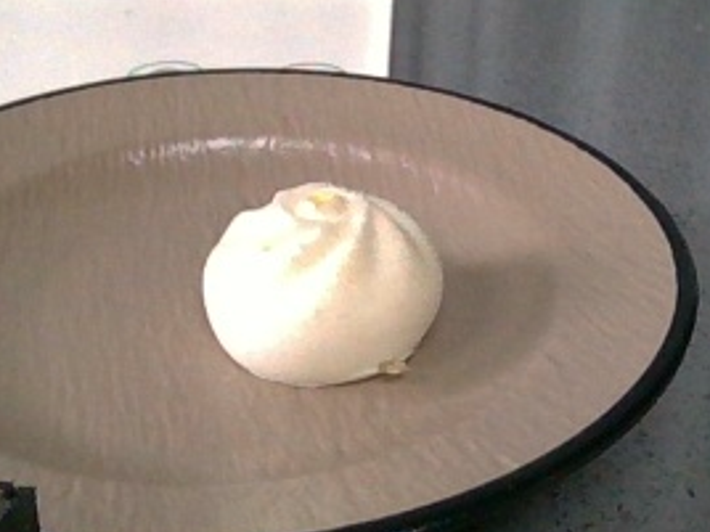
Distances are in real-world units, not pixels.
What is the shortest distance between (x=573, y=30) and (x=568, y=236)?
320 millimetres

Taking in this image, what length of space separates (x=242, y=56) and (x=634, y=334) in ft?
1.104

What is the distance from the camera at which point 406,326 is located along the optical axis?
24.4 cm

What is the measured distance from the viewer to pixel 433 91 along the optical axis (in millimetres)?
338

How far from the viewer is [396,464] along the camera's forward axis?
0.652ft

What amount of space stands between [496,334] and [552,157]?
71 mm

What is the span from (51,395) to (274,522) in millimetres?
93

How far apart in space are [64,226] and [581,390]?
0.162 meters

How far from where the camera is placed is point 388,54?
0.488 m

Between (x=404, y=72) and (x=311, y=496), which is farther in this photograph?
(x=404, y=72)

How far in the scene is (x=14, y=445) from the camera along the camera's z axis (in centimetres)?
22.8

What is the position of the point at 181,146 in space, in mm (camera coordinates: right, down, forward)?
(-54, -37, 332)

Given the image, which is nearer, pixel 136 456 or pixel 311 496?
pixel 311 496

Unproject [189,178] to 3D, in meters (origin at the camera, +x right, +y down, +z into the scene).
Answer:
(-0.051, -0.027, 0.327)

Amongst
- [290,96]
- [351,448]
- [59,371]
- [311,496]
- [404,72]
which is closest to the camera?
[311,496]

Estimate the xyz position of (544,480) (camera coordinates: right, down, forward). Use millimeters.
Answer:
(33, 38, 185)

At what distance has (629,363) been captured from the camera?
0.710 feet

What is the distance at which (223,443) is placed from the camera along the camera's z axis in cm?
23.8

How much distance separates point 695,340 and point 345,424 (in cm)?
12.2

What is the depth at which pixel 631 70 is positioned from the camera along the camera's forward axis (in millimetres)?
514

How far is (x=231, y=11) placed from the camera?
57.9cm

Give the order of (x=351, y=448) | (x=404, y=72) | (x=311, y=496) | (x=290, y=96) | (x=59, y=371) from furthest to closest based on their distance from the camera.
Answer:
1. (x=404, y=72)
2. (x=290, y=96)
3. (x=59, y=371)
4. (x=351, y=448)
5. (x=311, y=496)

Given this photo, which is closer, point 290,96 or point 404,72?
point 290,96
